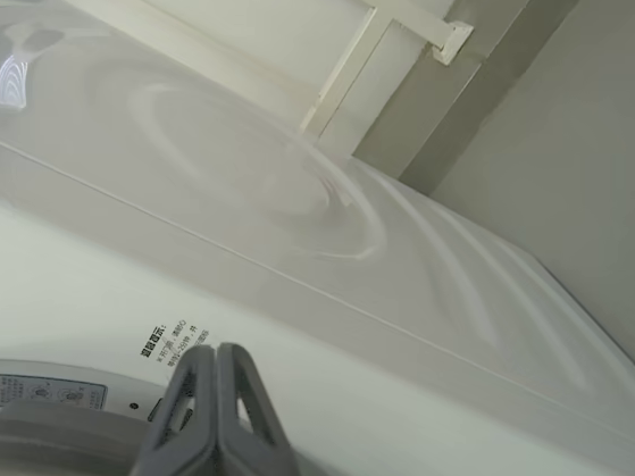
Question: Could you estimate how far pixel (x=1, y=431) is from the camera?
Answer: approx. 24 cm

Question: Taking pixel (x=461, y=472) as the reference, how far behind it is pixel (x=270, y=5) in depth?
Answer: approx. 66 cm

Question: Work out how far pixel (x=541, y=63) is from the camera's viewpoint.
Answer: approx. 103 cm

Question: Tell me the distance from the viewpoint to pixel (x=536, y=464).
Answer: approx. 33 cm

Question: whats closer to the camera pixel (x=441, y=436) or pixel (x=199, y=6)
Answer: pixel (x=441, y=436)

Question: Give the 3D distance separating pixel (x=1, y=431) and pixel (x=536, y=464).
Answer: approx. 28 cm

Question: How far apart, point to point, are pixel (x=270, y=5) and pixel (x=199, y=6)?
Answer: approx. 12 cm

